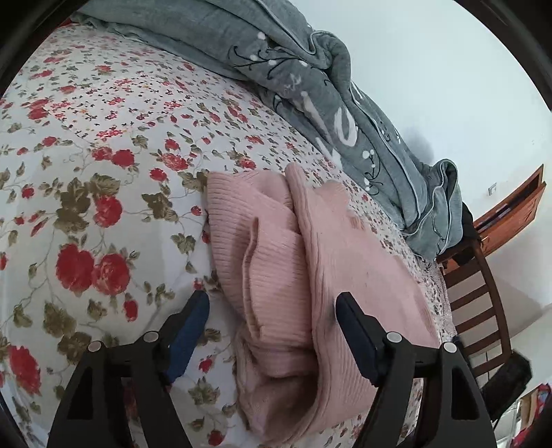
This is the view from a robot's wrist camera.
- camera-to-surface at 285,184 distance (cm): 19
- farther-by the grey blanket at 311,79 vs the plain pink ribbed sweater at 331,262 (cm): 17
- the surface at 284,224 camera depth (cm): 15
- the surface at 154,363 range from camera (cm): 6
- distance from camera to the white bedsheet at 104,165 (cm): 10
